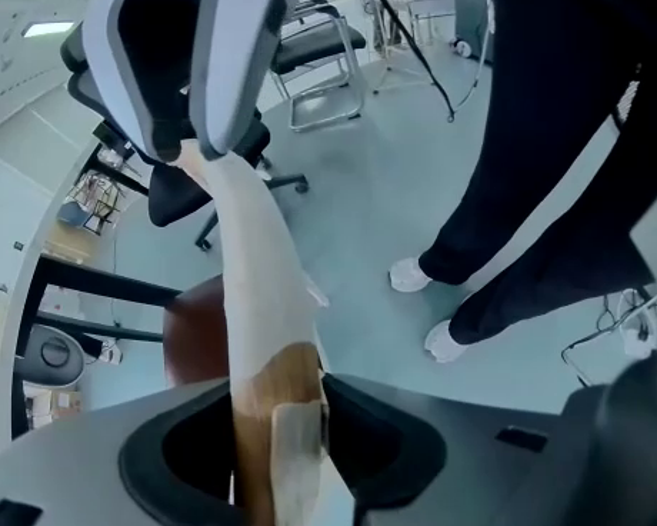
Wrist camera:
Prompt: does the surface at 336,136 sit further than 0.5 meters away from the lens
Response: yes

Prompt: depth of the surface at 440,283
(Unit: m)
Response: 0.71 meters

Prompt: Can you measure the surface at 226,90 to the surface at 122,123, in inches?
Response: 2 inches

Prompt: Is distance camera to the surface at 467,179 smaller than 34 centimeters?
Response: no

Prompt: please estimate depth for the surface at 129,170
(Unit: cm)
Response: 224 centimeters

